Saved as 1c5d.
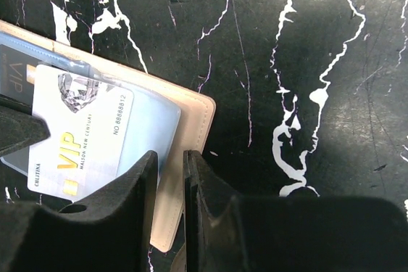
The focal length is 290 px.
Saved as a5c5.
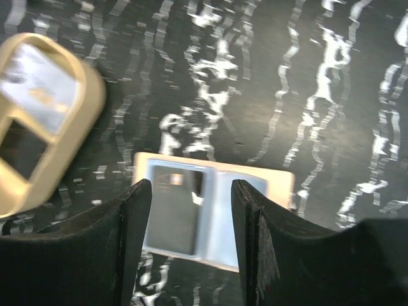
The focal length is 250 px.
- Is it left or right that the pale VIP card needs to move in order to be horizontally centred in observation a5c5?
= right
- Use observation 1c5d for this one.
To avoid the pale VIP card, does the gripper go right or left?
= right
